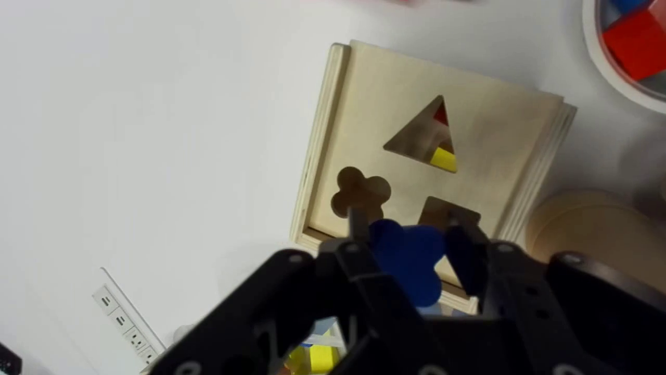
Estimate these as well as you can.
Question: Please compute the straight-line distance between the spot at pixel 43,64 and the spot at pixel 329,237. Give it in inches. Roughly is fine. Spell it out.
Answer: twenty inches

Question: Please compute the straight-line distance between the spot at pixel 65,200 and the spot at pixel 644,119. Give it in inches. Roughly is fine. Spell it out.
Answer: twenty-eight inches

Question: Please compute the straight-line distance between the spot at pixel 647,230 and the spot at pixel 227,267. Give it in inches. Roughly is fine. Spell it out.
Answer: seventeen inches

Question: For the spot at pixel 43,64 and the spot at pixel 647,230, how much farther from the camera is the first in inches? Roughly is fine. Spell it out.
Answer: ten inches

Question: Please compare the spot at pixel 65,200 and the spot at pixel 644,119 and say which is nearer to the camera.
Answer: the spot at pixel 644,119

Question: camera to the spot at pixel 329,237 distance pls
Give it in inches. Roughly is fine. Spell it out.
Answer: eleven inches

Question: 30 inches — is the spot at pixel 227,267 closer than that to the camera? (Y/N)
Answer: Y

